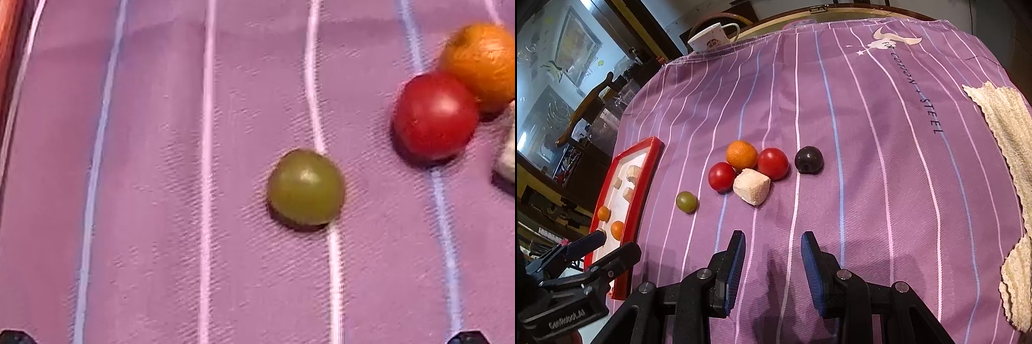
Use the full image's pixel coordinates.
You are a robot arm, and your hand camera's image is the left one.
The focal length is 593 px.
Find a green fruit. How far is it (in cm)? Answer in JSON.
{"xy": [304, 185], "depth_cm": 19.7}
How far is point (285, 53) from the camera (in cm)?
24.3
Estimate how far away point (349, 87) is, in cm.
23.6
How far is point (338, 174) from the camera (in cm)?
20.2
